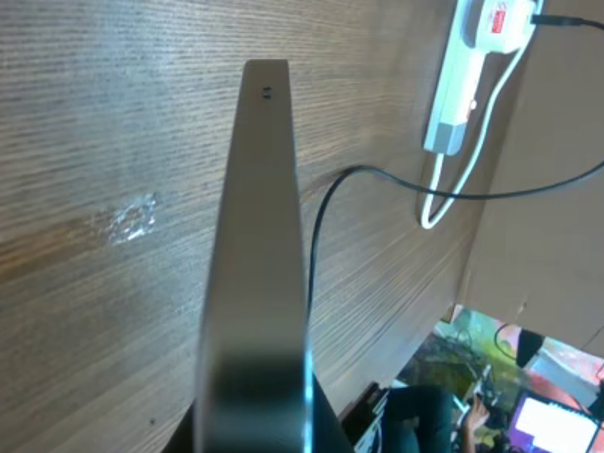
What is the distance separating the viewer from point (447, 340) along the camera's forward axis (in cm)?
239.6

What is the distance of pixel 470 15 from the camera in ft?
1.383

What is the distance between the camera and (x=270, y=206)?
0.081 metres

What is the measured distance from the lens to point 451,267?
814mm

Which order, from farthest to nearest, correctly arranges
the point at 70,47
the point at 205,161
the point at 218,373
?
1. the point at 205,161
2. the point at 70,47
3. the point at 218,373

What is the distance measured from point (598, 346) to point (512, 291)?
0.149m

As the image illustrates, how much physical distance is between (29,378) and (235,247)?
15.1 cm

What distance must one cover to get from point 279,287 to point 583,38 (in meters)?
0.808

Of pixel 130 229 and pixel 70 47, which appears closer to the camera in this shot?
pixel 70 47

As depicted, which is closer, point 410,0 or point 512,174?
point 410,0

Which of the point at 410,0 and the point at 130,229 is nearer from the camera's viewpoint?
the point at 130,229

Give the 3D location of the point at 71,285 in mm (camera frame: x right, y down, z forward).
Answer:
(-88, 23, 182)

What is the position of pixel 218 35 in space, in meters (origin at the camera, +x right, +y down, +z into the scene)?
(-0.036, -0.081, 0.204)

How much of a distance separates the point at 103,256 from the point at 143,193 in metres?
0.030

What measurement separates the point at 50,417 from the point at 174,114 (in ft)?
0.439

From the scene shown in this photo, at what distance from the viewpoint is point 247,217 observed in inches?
3.10

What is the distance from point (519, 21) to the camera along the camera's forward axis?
41.1 cm

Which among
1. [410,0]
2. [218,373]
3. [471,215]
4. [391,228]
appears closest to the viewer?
[218,373]

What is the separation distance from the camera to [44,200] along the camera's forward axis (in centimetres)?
16.0

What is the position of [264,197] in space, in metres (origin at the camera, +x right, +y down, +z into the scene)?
(-0.007, -0.005, 0.083)

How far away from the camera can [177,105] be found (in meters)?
0.197

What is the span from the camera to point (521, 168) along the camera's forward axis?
812 millimetres

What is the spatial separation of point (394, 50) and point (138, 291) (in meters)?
0.252
